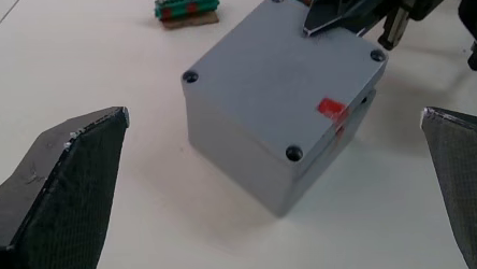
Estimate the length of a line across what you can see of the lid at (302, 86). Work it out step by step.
Actual span ~ 7.2 cm
Opposite edges: (229, 33), (345, 117)
Apparent span = sqrt((345 - 229)**2 + (117 - 33)**2) = 143 px
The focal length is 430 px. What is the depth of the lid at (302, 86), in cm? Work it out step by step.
Depth = focal length * actual span / apparent span = 430 * 7.2 / 143 = 21.7 cm
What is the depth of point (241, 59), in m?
0.212
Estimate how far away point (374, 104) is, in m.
0.280
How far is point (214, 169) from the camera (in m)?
0.241
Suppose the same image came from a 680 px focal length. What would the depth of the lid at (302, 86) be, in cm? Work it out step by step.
Depth = focal length * actual span / apparent span = 680 * 7.2 / 143 = 34.2 cm
